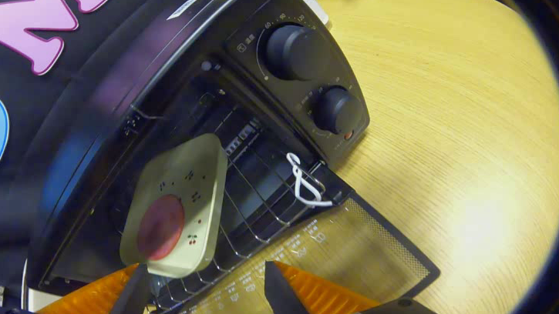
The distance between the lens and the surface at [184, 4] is 14.9 centimetres.
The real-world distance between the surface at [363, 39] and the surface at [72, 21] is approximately 62.2 centimetres.
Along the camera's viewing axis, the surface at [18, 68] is 31.9 centimetres out.
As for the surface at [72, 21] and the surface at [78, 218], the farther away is the surface at [72, 21].
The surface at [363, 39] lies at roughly 30.8 centimetres from the camera.
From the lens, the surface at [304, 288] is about 10.7 centimetres away.
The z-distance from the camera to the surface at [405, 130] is 22.2 centimetres.
